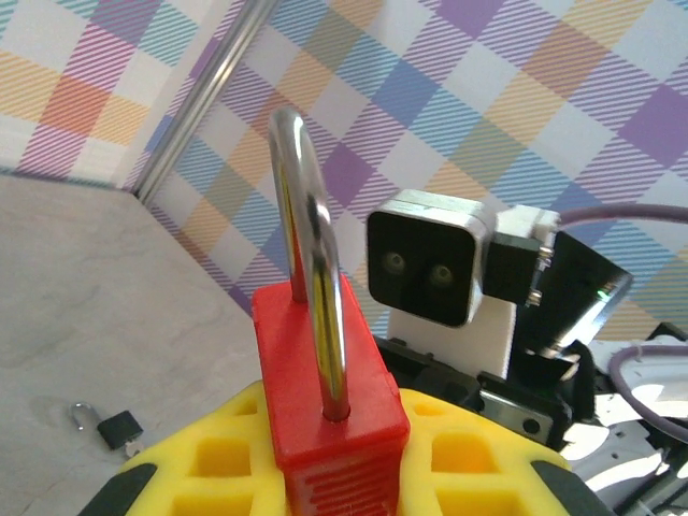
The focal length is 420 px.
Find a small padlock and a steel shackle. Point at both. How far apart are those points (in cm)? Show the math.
Small padlock: pixel (120, 430), depth ≈ 40.2 cm
Steel shackle: pixel (302, 192), depth ≈ 5.7 cm
Offset across the image ≈ 26.7 cm
Depth offset = 40.2 - 5.7 = 34.5 cm
Straight-line distance = sqrt(offset across the image^2 + depth offset^2) = sqrt(26.7^2 + 34.5^2) = 43.6 cm
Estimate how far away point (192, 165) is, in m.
0.89
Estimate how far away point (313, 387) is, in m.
0.07
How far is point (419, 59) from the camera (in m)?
0.72
